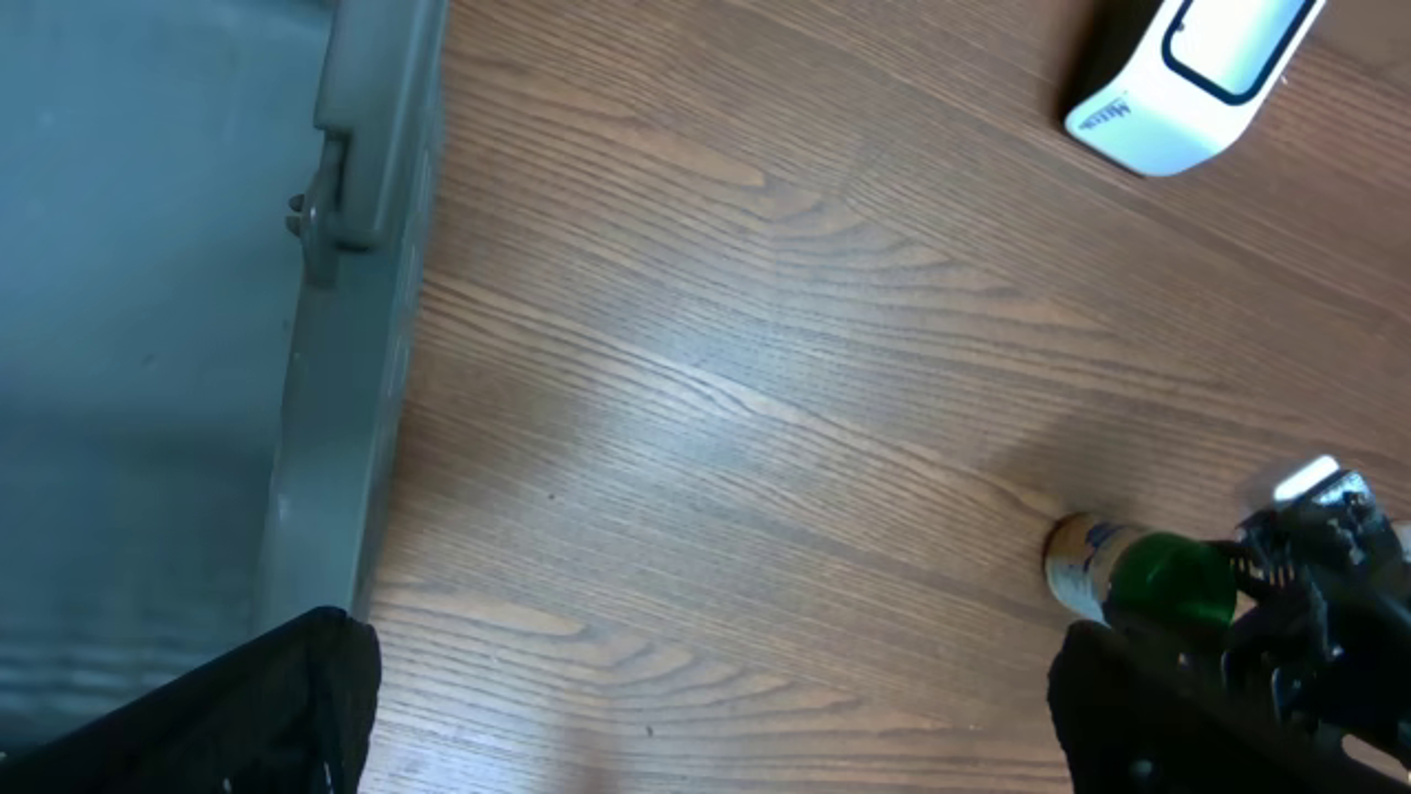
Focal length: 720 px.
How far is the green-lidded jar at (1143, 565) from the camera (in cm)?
43.0
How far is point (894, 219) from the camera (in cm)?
44.4
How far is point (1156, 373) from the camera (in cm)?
49.1
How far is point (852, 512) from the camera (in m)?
0.447
